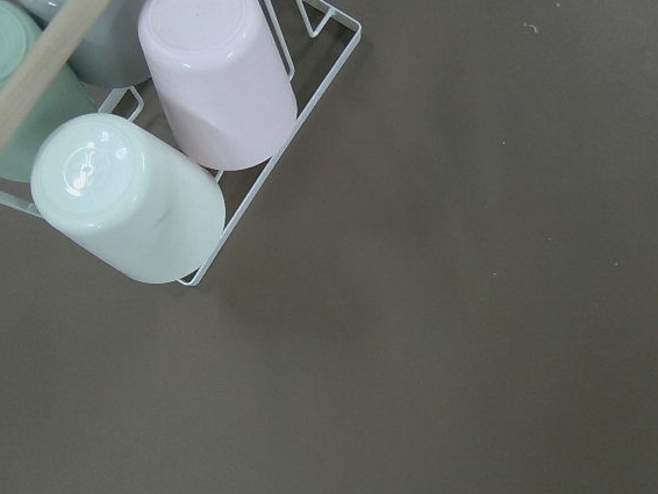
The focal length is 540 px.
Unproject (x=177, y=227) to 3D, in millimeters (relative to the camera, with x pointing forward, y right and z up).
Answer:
(259, -73, 10)

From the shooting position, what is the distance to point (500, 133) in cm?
38.4

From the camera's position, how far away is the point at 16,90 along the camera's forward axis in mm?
224

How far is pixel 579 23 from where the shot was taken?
1.287 feet

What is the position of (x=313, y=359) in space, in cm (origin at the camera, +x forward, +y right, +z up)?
(36.8, -1.1, -7.7)

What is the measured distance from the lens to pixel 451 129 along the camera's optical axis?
0.39 m

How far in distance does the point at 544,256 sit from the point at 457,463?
15.0cm

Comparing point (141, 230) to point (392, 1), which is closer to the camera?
point (141, 230)

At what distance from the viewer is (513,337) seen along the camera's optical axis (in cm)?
36.6

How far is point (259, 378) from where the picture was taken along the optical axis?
36.8 cm

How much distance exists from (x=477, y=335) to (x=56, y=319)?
291 mm

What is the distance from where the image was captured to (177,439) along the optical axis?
364 millimetres

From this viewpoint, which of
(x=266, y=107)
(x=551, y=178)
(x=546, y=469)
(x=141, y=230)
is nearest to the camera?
(x=141, y=230)

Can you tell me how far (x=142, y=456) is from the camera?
0.36 m

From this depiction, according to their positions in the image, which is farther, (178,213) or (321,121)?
(321,121)

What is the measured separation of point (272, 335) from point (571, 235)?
21.6 cm

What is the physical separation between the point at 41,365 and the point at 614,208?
411mm

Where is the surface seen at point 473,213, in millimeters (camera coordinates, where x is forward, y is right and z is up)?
(377, 100, 23)

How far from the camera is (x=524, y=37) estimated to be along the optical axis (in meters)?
0.39

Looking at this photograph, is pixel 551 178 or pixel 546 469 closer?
pixel 546 469

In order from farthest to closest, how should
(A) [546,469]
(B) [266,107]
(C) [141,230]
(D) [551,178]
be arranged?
1. (D) [551,178]
2. (A) [546,469]
3. (B) [266,107]
4. (C) [141,230]

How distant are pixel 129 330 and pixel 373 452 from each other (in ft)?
0.61

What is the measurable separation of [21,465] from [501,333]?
1.109 ft
